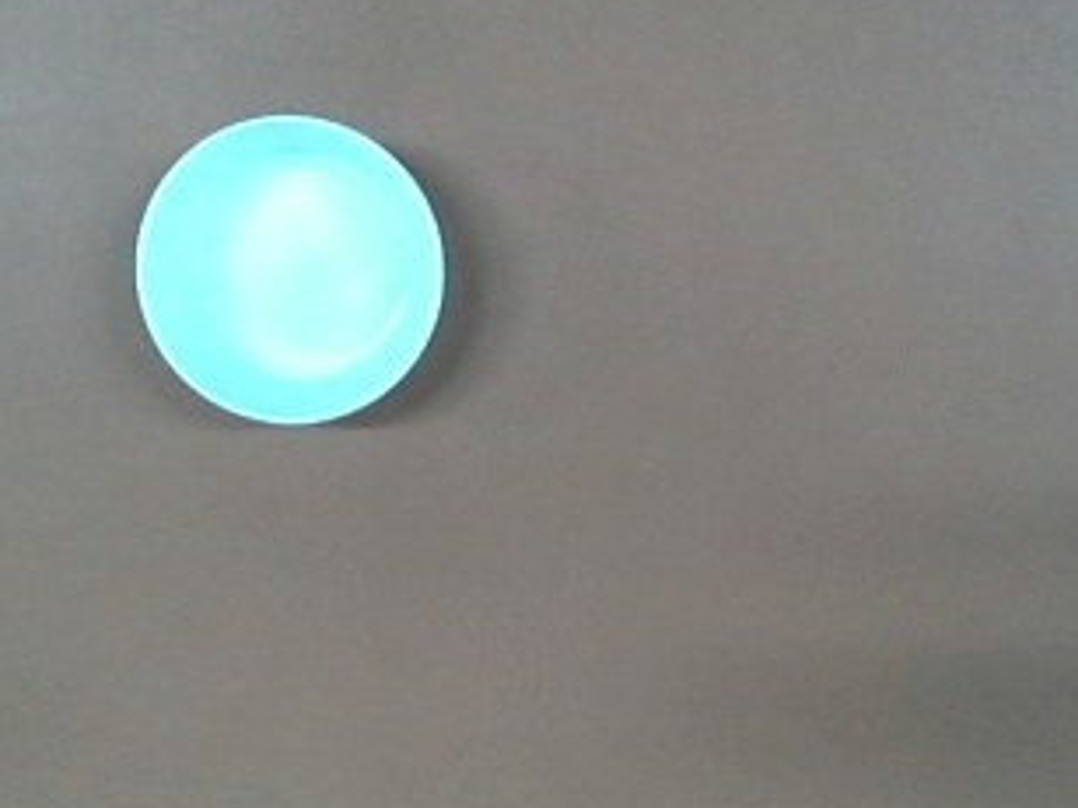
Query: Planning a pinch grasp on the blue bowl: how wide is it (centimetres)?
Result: 12.3
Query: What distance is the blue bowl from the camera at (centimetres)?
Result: 56.7
